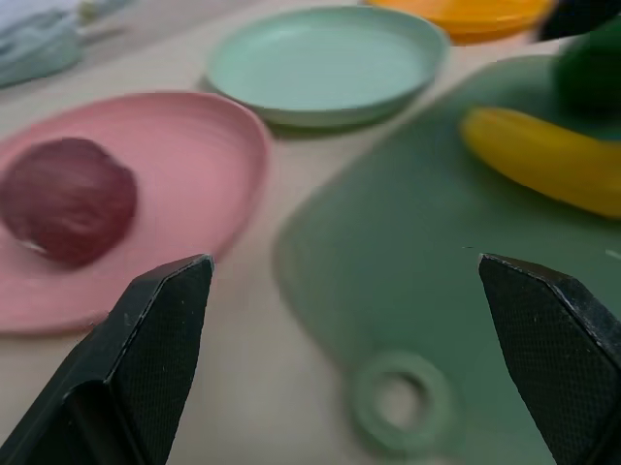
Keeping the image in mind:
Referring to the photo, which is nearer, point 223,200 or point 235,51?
point 223,200

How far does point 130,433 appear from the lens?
60 millimetres

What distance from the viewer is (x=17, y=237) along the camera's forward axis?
0.186 meters

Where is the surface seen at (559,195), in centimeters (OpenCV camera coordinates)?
(12.3, -1.9, 18.8)

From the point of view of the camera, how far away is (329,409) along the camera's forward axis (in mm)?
142

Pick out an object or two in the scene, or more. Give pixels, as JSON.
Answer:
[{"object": "dark green ball", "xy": [591, 71]}]

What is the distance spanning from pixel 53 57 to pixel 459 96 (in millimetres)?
404

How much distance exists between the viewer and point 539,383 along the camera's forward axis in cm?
7.5

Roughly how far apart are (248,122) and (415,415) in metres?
0.194

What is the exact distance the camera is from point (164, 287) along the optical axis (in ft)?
0.241

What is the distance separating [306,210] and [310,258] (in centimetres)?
3.4

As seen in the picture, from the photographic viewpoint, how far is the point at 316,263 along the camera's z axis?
0.187 m

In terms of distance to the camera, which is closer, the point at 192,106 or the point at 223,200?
the point at 223,200

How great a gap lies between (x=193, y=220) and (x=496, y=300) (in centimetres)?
16.7

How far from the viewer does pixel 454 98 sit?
277mm

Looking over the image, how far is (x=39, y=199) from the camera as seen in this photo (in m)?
0.178

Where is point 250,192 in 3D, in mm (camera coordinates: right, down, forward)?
(-34, -24, 216)

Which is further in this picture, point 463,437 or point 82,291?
point 82,291
